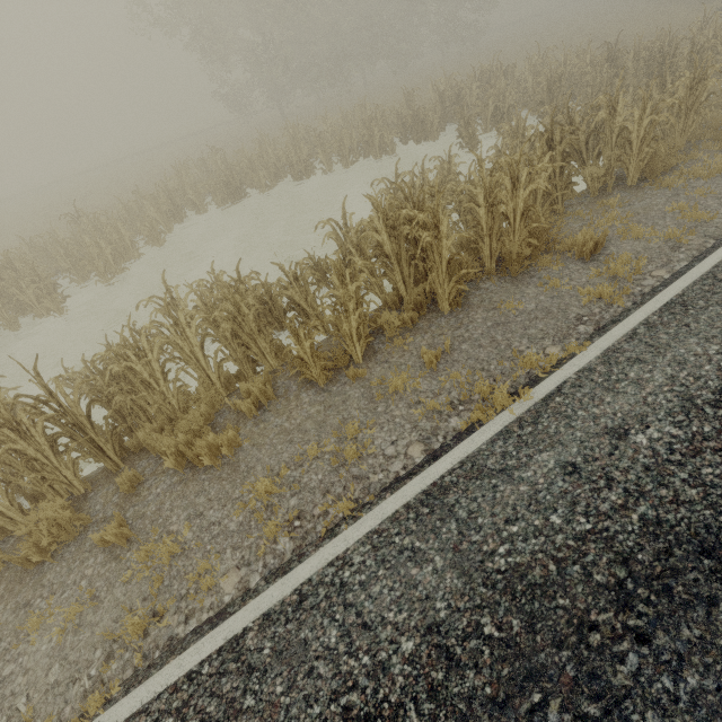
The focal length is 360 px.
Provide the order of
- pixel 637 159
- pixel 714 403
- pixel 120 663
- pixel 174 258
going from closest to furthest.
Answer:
pixel 120 663, pixel 714 403, pixel 637 159, pixel 174 258

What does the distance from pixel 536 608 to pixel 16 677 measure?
483 centimetres

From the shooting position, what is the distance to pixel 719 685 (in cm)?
219

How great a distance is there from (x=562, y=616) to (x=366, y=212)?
1246cm

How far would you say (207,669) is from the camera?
9.80 feet

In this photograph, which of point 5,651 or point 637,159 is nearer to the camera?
point 5,651

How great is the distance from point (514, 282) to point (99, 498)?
279 inches

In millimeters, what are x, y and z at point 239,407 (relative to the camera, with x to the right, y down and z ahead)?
(-1817, 702, 5410)

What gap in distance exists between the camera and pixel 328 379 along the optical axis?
214 inches

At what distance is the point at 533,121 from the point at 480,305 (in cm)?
1343

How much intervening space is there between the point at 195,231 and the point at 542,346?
1544 cm

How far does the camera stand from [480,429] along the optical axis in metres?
4.06

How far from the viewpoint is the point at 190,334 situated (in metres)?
5.87

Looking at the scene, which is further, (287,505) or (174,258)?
(174,258)

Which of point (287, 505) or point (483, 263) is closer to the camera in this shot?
point (287, 505)

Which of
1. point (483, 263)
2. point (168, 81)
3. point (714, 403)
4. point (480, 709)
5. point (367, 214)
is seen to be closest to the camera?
point (480, 709)

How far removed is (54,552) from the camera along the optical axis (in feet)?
14.5

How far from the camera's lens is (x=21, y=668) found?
3512 millimetres

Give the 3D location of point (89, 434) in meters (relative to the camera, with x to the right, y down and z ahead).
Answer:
(-3.72, 1.01, 4.95)

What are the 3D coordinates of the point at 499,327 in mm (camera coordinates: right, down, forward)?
(2088, -503, 5453)
